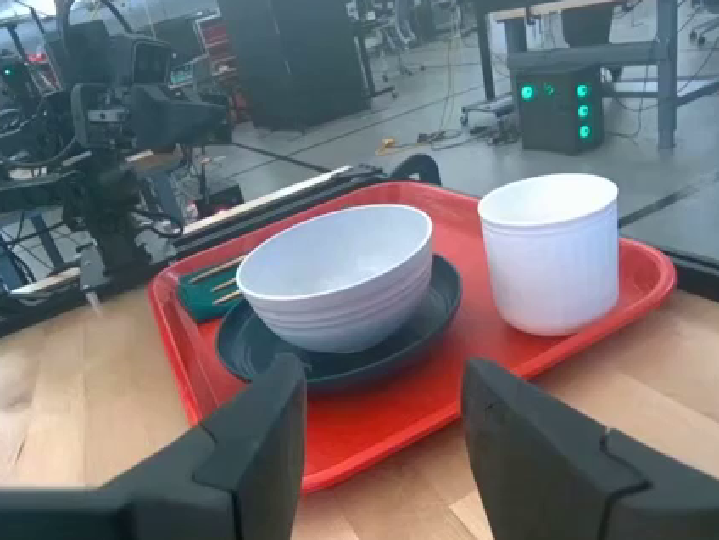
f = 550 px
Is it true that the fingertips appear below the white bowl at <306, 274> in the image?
Yep.
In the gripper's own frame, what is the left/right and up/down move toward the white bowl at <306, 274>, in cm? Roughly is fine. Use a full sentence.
In the tool frame, pointing the fingers straight at the white bowl at <306, 274> calls for a shift of 3 centimetres left and 9 centimetres down.
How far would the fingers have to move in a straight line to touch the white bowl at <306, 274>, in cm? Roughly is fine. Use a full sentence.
The straight-line distance between the gripper tips and the white bowl at <306, 274> is 37 centimetres.
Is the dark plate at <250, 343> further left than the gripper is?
Yep.
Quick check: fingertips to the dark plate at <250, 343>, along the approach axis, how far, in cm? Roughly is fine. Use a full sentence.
Measured along the approach axis, the fingertips are short of the dark plate at <250, 343> by 31 centimetres.
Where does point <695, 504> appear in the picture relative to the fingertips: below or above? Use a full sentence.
In the picture, point <695, 504> is below the fingertips.
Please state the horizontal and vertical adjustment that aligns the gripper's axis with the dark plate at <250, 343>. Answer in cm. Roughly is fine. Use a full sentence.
The sideways and vertical offset from the gripper's axis to the dark plate at <250, 343> is 8 centimetres left and 14 centimetres down.
